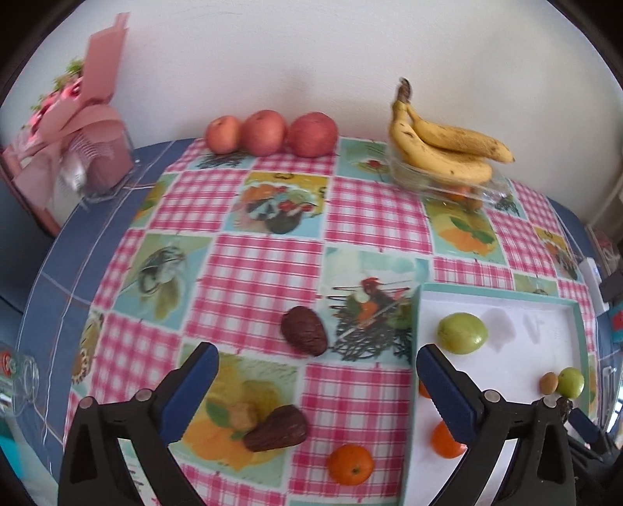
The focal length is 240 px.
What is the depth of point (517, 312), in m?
0.21
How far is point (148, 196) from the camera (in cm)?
29.9
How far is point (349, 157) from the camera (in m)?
0.34
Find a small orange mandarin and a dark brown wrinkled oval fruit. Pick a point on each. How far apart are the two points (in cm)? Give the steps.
Small orange mandarin: at (351, 464), depth ≈ 12.8 cm
Dark brown wrinkled oval fruit: at (305, 330), depth ≈ 18.1 cm
Gap in the image plane ≈ 9.7 cm
Depth gap = 18.1 − 12.8 = 5.3 cm
Total distance = √(gap in the image plane² + depth gap²) = √(9.7² + 5.3²) = 11.1 cm
